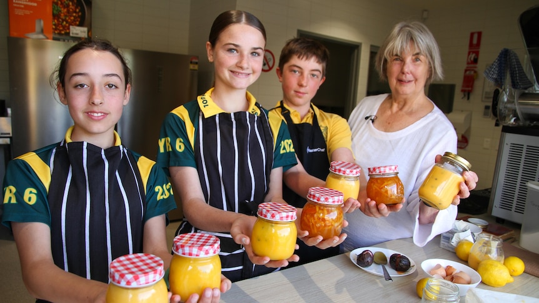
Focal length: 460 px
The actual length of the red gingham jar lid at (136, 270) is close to 7.3 cm.
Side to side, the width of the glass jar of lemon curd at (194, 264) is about 7.4 cm.
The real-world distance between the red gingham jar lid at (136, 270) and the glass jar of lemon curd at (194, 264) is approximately 9.7 cm.
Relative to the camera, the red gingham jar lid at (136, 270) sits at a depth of 60.7 cm.
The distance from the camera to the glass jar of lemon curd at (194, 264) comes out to 67.8 cm.
